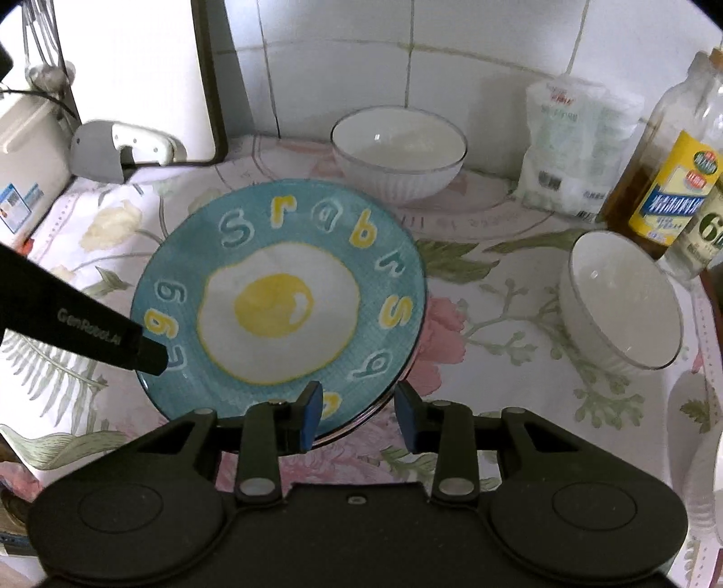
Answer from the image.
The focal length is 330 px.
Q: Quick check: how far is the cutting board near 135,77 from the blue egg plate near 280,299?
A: Approx. 0.337 m
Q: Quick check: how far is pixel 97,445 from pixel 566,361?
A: Approx. 0.373 m
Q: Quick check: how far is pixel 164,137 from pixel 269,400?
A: Approx. 0.337 m
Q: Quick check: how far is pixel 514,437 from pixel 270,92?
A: Approx. 0.392 m
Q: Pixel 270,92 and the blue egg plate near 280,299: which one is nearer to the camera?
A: The blue egg plate near 280,299
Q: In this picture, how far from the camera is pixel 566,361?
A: Approx. 0.220 m
